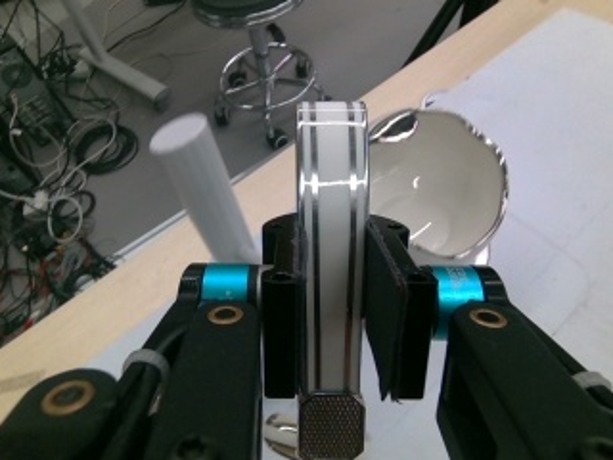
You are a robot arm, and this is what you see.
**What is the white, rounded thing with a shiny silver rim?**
It is a white cup with a silver-coloured rim.

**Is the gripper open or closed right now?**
Closed around an object

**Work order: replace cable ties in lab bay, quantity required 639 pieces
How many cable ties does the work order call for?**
639 pieces

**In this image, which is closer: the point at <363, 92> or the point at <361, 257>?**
Should be the point at <361, 257>.

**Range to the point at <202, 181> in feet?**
I'd say 0.4 ft.

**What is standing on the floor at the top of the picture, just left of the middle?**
A wheeled stool

